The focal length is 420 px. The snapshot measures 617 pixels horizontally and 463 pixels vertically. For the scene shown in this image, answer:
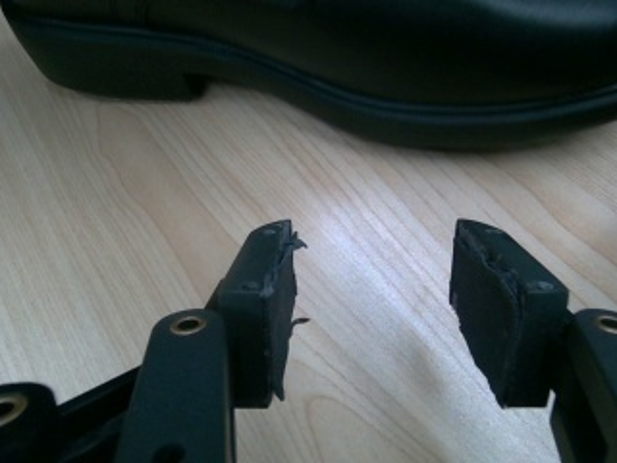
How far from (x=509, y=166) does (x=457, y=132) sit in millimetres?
30

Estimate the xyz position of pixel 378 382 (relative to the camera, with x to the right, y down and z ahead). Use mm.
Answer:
(23, 49, 134)

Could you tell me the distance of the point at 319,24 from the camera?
0.145m

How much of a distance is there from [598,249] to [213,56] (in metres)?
0.168

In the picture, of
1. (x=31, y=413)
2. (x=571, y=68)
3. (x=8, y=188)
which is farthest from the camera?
(x=8, y=188)

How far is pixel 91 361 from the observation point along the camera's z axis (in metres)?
0.151

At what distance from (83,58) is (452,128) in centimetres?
16.0

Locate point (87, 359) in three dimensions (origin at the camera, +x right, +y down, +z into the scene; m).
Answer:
(-0.077, 0.045, 0.152)

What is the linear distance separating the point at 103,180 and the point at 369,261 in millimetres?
122

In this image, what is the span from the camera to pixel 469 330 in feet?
0.299

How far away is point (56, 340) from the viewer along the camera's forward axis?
15.7 cm

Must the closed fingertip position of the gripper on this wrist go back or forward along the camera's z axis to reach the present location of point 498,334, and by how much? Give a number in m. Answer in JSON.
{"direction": "back", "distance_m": 0.035}

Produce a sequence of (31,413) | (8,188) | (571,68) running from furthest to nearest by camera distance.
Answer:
(8,188) → (571,68) → (31,413)

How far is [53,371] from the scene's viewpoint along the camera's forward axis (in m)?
0.151

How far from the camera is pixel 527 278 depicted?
0.235 feet

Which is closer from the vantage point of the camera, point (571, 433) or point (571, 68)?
point (571, 433)

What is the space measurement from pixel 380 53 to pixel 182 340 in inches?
4.70

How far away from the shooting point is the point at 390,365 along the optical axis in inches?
5.36

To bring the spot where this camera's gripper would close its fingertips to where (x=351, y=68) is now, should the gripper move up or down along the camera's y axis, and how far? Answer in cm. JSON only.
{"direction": "up", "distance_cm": 6.9}

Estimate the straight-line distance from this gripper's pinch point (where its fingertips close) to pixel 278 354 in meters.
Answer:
0.042

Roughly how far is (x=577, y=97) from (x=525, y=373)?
115 millimetres

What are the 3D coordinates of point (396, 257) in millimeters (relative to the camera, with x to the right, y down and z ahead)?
(33, 10, 154)

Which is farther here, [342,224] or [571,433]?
[342,224]

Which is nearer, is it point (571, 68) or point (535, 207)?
point (571, 68)

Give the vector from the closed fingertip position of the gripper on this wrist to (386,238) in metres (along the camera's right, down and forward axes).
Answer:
(0.013, -0.006, 0.047)

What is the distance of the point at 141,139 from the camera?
0.649 feet

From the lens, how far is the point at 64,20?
0.181m
